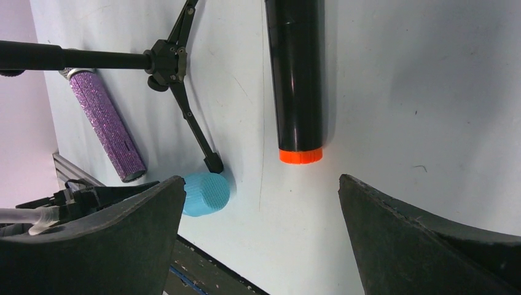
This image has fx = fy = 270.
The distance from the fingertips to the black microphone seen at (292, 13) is 10.5 cm.
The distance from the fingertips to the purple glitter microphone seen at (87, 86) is 37.8 cm.
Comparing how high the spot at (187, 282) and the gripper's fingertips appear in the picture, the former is lower.
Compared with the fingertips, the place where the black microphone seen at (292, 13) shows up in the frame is higher.
